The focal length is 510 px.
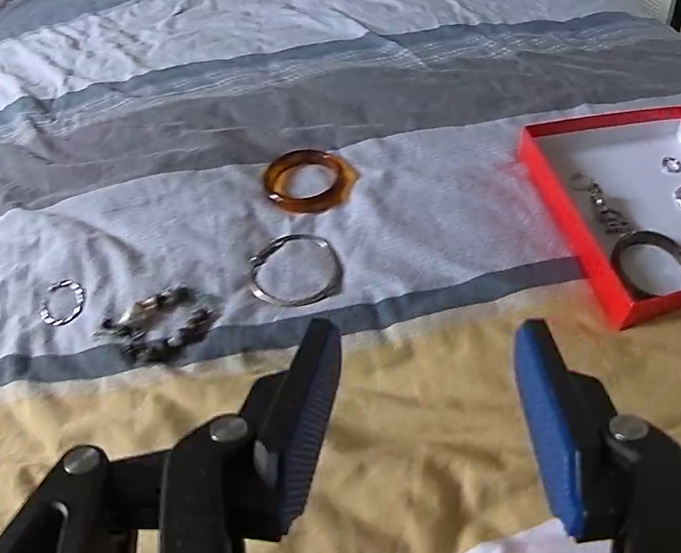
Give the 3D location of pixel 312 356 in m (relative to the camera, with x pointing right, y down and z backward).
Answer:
(-0.006, 0.017, -0.109)

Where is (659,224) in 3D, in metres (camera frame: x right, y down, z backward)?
(0.282, -0.039, -0.388)

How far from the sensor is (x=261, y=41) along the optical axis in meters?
0.666

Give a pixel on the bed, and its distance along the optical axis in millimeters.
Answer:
(436,55), 595 millimeters

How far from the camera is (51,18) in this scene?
0.836 metres

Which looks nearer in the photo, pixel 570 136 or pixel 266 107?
pixel 570 136

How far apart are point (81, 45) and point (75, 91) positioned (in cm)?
17.9

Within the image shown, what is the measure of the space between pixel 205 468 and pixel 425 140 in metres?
0.444

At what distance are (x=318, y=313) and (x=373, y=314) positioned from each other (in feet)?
0.131

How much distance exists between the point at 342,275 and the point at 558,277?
166 millimetres

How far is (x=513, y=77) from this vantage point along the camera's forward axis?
541mm

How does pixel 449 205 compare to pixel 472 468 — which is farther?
pixel 449 205

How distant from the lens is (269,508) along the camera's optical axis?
74mm

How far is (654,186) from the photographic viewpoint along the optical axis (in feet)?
1.366

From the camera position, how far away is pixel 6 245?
42.2cm

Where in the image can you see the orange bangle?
(309, 180)

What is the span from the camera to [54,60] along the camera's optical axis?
0.688 metres

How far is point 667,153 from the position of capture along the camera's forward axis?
0.440 m

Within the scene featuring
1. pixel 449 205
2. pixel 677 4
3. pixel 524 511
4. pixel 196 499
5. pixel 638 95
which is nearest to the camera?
pixel 196 499
